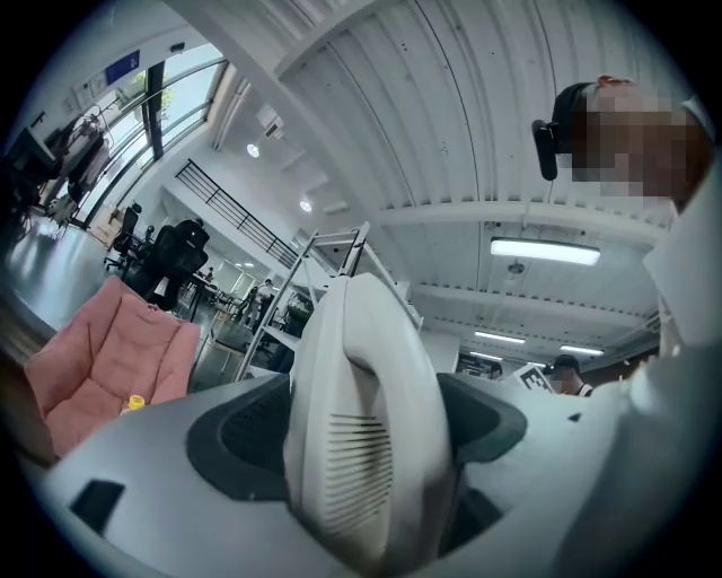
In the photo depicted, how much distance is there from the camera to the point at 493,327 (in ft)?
12.756

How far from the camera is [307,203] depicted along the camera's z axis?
611.3 cm

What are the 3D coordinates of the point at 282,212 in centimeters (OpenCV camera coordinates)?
(-340.3, -327.4, 649.1)

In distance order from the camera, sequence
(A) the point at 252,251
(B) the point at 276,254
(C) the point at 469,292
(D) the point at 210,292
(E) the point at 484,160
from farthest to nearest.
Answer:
(B) the point at 276,254, (A) the point at 252,251, (D) the point at 210,292, (C) the point at 469,292, (E) the point at 484,160

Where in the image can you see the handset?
(361, 436)

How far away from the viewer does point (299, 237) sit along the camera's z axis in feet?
24.097

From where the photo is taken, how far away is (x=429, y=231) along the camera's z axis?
87.19 inches

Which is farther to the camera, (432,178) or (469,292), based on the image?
(469,292)

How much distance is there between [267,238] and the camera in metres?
6.246

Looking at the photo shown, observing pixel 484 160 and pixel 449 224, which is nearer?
pixel 484 160

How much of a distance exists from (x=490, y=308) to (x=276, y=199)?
8.139 metres

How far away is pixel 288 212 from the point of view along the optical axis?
264.28 inches

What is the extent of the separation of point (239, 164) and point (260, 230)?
9.012ft

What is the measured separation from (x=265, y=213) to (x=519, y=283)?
314.84 inches

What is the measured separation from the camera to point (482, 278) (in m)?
2.537

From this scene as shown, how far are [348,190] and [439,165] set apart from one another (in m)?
1.002

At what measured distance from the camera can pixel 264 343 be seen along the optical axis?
9.281 feet

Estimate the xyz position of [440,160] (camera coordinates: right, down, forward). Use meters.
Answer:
(0.733, -1.218, 1.300)
